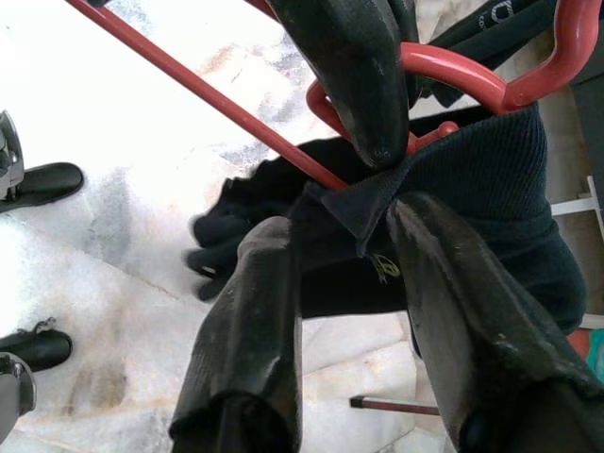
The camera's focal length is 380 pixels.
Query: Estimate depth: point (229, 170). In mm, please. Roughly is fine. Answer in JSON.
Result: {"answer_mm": 848}
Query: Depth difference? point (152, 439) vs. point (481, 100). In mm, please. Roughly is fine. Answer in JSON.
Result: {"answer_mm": 624}
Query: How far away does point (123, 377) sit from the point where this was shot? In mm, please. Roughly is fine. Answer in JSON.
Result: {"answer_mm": 719}
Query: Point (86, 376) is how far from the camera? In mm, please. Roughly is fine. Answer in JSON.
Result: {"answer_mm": 695}
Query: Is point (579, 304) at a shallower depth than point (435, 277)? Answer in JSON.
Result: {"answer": false}
